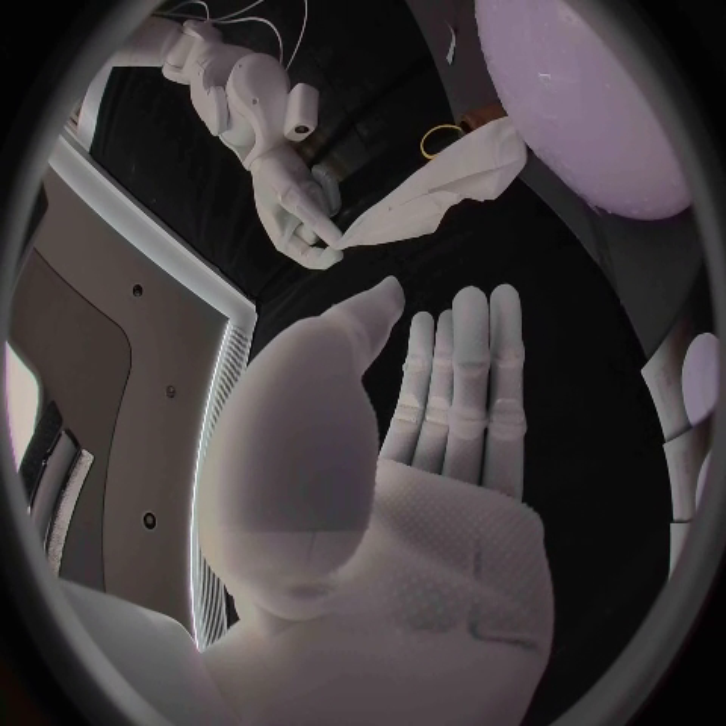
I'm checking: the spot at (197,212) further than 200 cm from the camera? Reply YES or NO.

NO.

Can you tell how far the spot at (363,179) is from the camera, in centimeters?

100.1 cm.

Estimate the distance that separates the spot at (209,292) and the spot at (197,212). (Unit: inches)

18.7 in.

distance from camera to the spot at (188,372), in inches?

40.3 in.

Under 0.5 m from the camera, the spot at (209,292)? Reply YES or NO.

NO.

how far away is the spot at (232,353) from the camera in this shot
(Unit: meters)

1.317 m.

